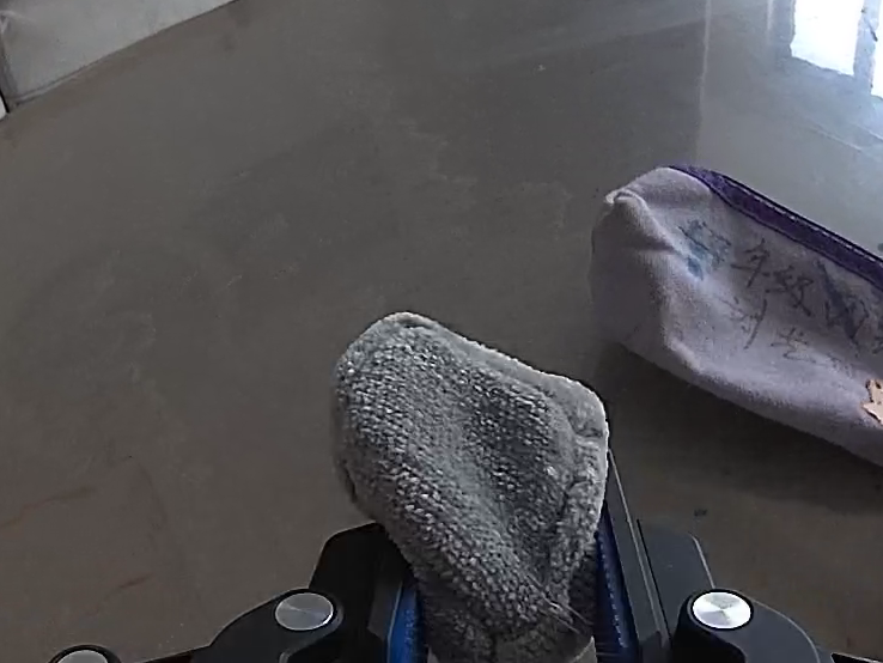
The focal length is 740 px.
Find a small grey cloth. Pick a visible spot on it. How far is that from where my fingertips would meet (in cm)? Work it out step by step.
Where the fingertips would meet: pixel (501, 491), depth ≈ 13.1 cm
Small grey cloth: pixel (476, 457), depth ≈ 9.5 cm
Ahead = object depth − fingertip depth = 9.5 − 13.1 = -3.6 cm
Right of the fingertips ≈ -0.3 cm
Down from the fingertips ≈ -1.4 cm
Straight-line distance = √(ahead² + right² + down²) = √((-3.6)² + (-0.3)² + (-1.4)²) = 3.9 cm
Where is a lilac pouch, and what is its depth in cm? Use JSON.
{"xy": [749, 300], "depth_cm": 23.0}
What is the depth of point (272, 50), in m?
0.474
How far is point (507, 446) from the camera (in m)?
0.098
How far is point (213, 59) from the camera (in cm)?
48.1
